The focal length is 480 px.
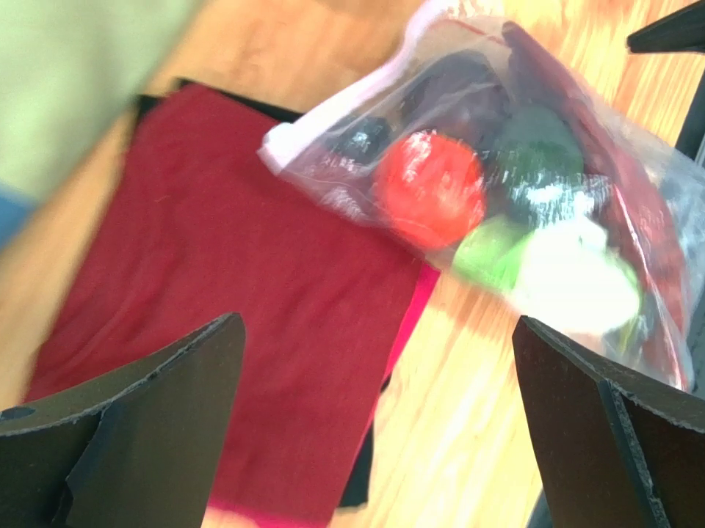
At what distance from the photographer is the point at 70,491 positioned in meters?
0.068

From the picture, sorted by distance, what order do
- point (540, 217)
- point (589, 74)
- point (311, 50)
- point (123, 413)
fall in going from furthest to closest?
point (589, 74)
point (311, 50)
point (540, 217)
point (123, 413)

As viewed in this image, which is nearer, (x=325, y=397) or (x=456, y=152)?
(x=456, y=152)

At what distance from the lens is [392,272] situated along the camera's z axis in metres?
0.346

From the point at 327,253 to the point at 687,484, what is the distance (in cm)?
28.6

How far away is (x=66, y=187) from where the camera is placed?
14.00 inches

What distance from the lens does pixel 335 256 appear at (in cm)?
33.9

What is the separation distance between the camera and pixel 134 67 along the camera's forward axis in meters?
0.339

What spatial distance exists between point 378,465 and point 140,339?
202 mm

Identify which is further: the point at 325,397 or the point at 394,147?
the point at 325,397

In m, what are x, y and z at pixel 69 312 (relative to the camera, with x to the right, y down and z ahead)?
(-0.186, 0.032, 0.323)

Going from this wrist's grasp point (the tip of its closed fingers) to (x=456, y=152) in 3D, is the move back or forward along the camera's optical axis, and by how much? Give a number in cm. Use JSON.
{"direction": "forward", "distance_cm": 15.9}

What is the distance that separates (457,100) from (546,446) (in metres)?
0.262

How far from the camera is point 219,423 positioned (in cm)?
12.7

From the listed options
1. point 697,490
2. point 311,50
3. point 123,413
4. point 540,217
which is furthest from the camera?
point 311,50

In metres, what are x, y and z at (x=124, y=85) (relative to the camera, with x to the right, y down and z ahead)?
(-0.157, -0.124, 0.339)

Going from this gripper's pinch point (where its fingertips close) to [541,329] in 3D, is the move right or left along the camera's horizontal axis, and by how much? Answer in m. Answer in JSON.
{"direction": "right", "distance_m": 0.045}

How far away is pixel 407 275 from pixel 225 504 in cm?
20.0

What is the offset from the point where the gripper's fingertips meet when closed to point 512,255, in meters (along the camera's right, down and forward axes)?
(0.096, -0.026, 0.156)

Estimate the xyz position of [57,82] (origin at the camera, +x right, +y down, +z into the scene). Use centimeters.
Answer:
(-17.2, -10.6, 28.8)

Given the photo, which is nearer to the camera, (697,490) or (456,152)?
(697,490)

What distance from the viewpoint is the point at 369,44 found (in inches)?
15.56

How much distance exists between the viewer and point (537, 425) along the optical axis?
122 millimetres

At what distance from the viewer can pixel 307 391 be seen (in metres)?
0.332

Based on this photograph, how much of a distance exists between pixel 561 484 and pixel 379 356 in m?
0.237

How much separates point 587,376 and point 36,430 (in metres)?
0.095

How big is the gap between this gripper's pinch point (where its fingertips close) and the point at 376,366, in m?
0.198
